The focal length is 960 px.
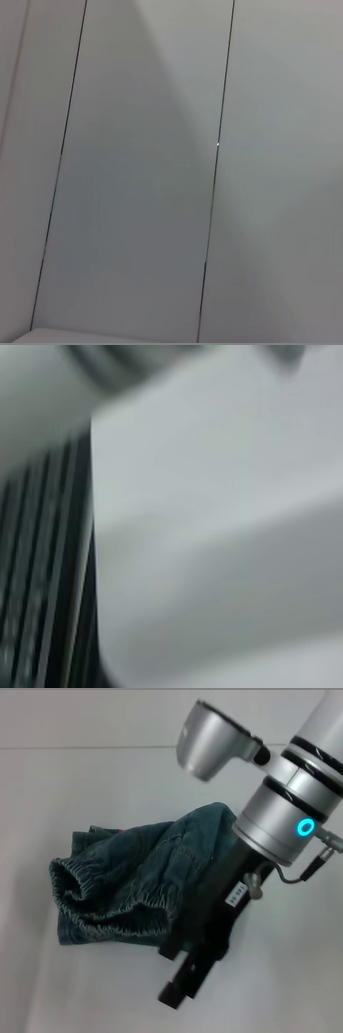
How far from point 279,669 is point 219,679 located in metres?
0.025

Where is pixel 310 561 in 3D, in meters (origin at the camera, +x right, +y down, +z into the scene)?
(0.054, 0.018, 0.387)

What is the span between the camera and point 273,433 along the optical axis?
0.430m

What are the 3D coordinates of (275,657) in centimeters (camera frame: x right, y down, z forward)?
(3.9, 5.3, 37.2)

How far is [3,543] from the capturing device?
1.569 ft

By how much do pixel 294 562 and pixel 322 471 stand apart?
4.2 centimetres

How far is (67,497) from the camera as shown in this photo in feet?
1.524

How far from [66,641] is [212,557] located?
80 mm

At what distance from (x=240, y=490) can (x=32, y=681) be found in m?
0.125

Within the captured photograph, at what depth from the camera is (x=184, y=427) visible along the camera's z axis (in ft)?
1.502

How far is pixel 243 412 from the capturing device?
1.459 ft

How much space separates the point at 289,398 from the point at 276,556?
80mm

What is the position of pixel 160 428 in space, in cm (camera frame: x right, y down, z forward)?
(-0.5, -4.2, 46.5)

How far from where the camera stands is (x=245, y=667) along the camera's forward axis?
37.6 cm

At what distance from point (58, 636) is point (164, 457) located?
9.7 cm

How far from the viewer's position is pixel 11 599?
18.10 inches

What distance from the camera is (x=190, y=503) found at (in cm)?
43.2

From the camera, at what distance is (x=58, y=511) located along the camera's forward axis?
18.45 inches
